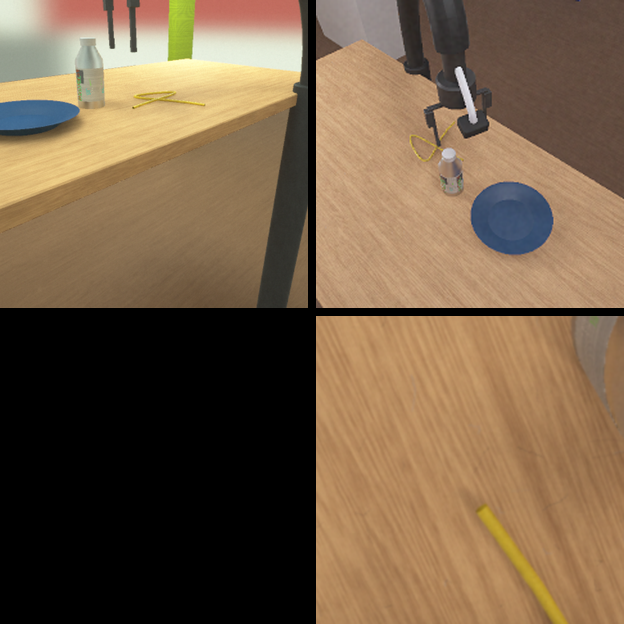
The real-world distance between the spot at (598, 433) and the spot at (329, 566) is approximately 116 mm.
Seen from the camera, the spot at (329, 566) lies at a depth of 244 mm.
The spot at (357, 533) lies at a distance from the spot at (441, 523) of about 33 mm.
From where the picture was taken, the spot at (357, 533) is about 238 mm away.
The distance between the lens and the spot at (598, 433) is 217 mm.
